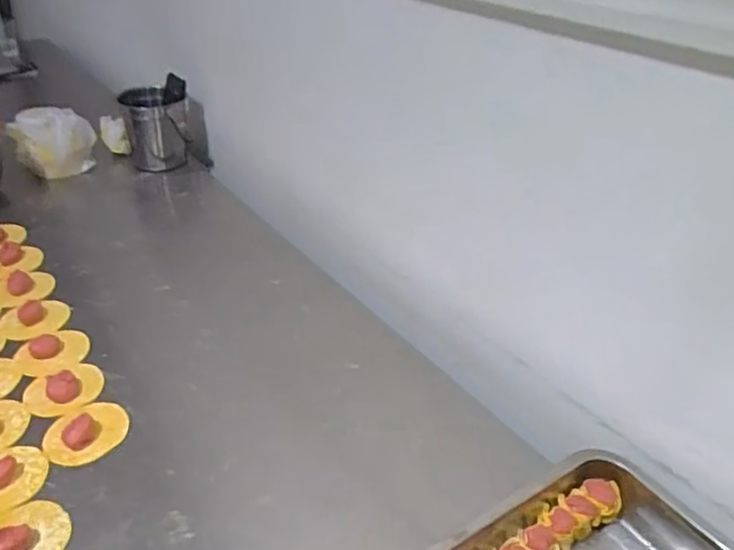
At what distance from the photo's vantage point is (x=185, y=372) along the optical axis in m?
0.765

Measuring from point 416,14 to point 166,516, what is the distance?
23.41 inches

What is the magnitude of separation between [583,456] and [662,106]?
32.4 centimetres

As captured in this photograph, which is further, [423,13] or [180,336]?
[180,336]

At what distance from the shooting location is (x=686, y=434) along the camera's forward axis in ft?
1.900

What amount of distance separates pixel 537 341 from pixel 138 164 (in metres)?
0.900

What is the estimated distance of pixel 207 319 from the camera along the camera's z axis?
0.851m

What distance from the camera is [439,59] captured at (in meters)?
0.793

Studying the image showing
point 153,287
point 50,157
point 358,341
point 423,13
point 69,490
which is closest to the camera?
point 69,490

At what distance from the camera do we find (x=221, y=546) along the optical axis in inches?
22.35

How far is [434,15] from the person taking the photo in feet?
2.239

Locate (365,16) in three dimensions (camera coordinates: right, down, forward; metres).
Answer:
(-0.002, -0.336, 0.810)

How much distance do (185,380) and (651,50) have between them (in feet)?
1.955

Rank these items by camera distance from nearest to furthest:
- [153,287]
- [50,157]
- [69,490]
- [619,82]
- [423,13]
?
[619,82], [69,490], [423,13], [153,287], [50,157]

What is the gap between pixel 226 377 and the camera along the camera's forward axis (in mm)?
758

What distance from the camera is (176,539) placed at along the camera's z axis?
0.568 meters

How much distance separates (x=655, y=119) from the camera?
0.509m

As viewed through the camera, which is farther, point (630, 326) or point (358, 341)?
point (358, 341)

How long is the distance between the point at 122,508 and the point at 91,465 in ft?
0.244

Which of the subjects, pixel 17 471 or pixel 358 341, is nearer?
pixel 17 471

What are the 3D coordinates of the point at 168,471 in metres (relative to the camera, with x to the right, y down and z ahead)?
(-0.202, 0.199, 0.627)

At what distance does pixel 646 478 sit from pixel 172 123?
998mm

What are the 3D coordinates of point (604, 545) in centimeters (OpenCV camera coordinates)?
(22.1, 25.2, 59.0)
